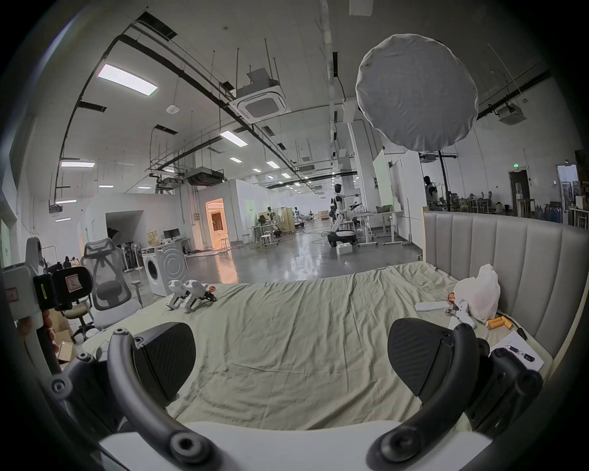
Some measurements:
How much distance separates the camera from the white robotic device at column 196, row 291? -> 940 mm.
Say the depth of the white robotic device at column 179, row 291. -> 991 mm.
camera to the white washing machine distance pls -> 2254 mm.
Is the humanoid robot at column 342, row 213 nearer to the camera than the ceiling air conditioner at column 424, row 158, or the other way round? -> The humanoid robot.
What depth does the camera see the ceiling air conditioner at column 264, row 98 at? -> 2638 mm.
